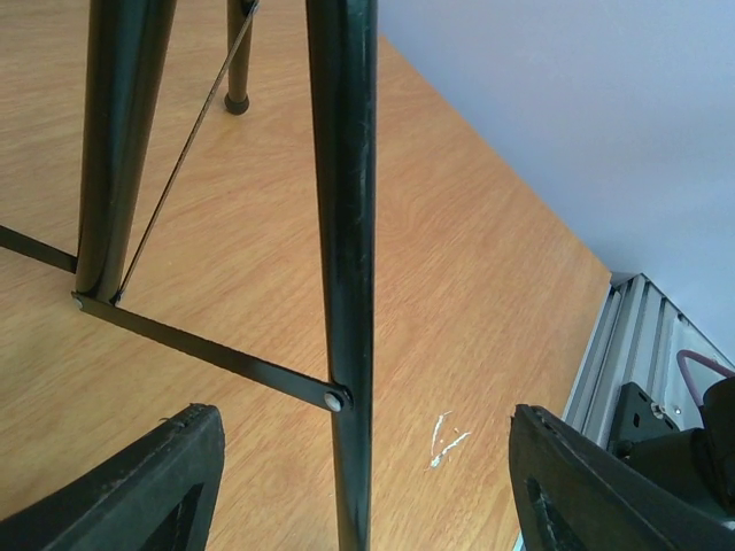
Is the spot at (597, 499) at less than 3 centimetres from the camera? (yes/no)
No.
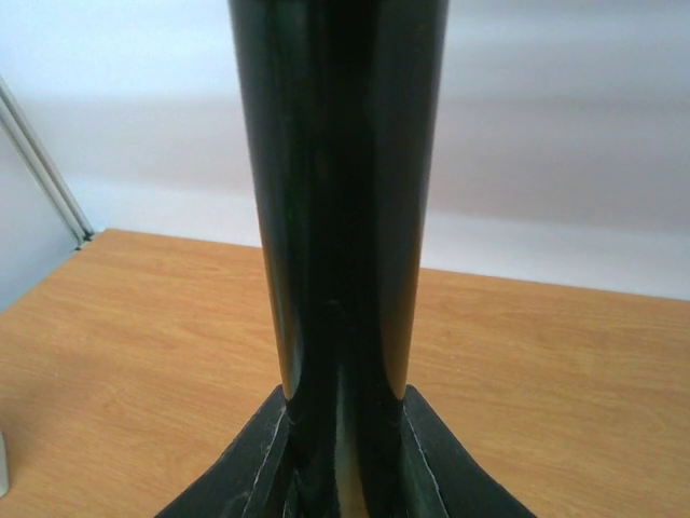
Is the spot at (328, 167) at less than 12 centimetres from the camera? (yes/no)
Yes.
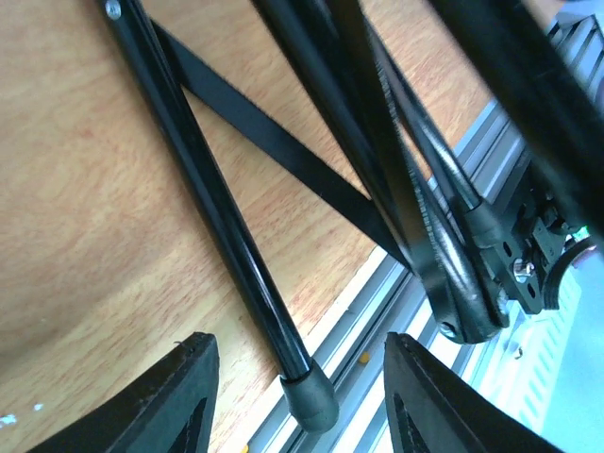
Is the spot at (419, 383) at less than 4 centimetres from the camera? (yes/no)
No.
